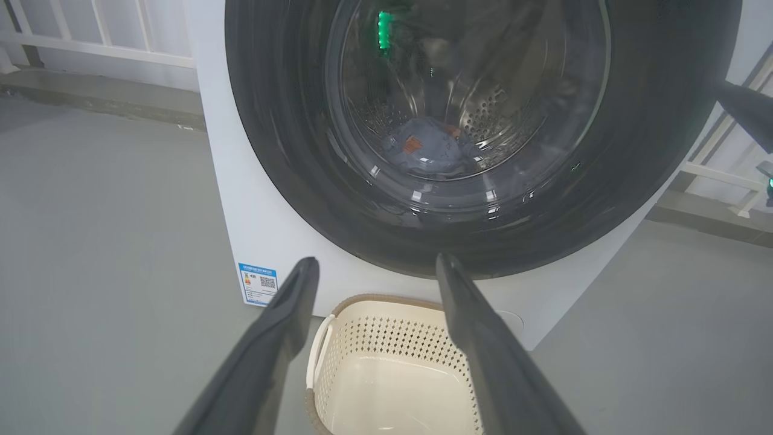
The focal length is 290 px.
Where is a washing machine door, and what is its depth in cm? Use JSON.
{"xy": [284, 120], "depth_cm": 32.1}
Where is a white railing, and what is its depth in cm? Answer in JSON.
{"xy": [96, 48], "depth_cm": 90.6}
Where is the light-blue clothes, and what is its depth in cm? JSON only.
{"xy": [423, 151], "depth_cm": 44.7}
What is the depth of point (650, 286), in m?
0.798
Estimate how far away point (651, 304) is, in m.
0.741
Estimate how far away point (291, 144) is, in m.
0.333
